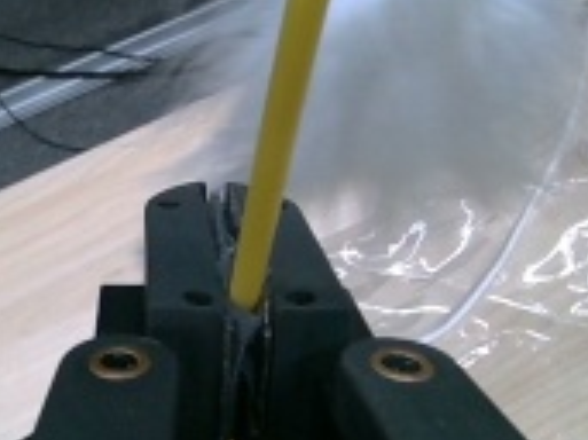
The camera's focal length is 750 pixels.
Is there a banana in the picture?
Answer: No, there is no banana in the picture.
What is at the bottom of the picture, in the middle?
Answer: It is a black robotic gripper with two jaws.
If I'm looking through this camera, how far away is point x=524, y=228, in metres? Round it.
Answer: Around 0.50 m.
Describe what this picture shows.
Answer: A black gripper holds a thin yellow stick above a light wooden surface, with clear plastic and a blurry grey, fluffy-looking mass behind it.
